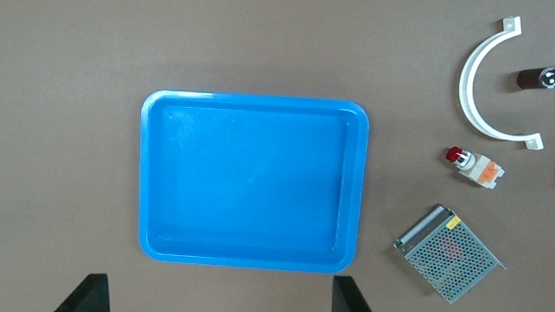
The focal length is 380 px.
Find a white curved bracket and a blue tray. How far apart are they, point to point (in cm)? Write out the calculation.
White curved bracket: at (512, 28), depth: about 53.7 cm
Blue tray: at (253, 178), depth: about 59.8 cm
Difference in the image plane: about 42.7 cm
Depth difference = 59.8 - 53.7 = 6.1 cm
Total distance = sqrt(difference in the image plane^2 + depth difference^2) = sqrt(42.7^2 + 6.1^2) = 43.1 cm
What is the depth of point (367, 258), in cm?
61.3
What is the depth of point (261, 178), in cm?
59.8
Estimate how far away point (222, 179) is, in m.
0.600
